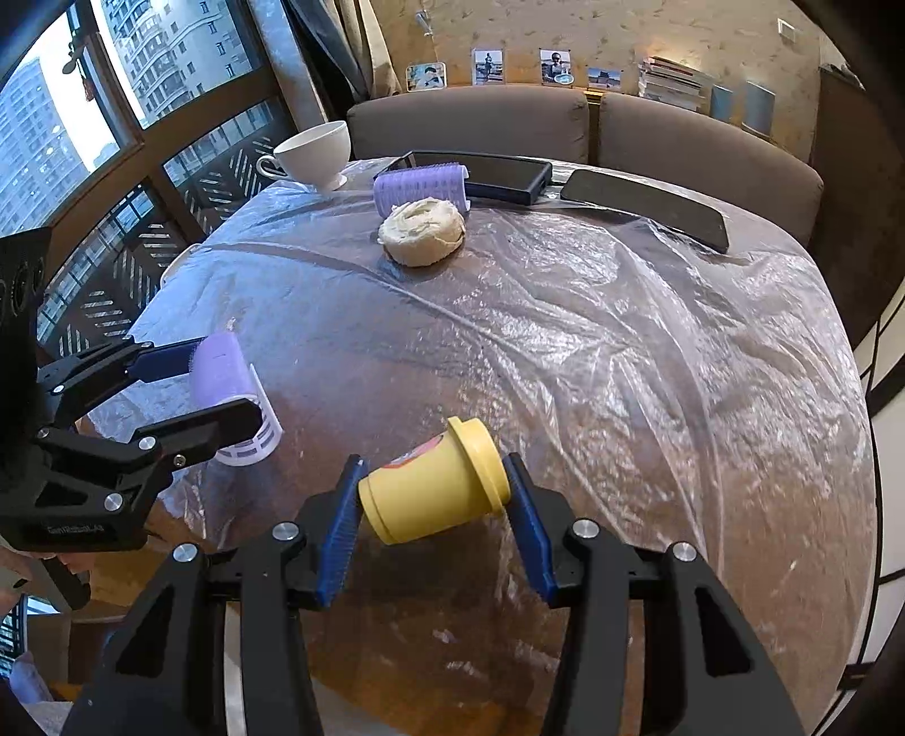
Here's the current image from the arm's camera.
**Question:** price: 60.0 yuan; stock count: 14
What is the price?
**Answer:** The price is 60.0 yuan.

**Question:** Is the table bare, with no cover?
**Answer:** No, the table is covered with a clear plastic sheet.

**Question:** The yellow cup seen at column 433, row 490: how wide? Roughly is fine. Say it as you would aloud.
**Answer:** twenty-eight millimetres

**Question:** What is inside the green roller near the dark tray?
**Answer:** The roller near the dark tray is purple, not green, and nothing can be seen inside it.

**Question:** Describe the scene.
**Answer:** Black grippers with blue pads are working over a round table covered in clear plastic, one holding a yellow tub and another a purple hair roller. A white cup, another purple roller, a pale round bun-like item and dark flat objects sit toward the back. Behind the table are a brown padded seat, a wall with small photos, and windows looking out on tall buildings.

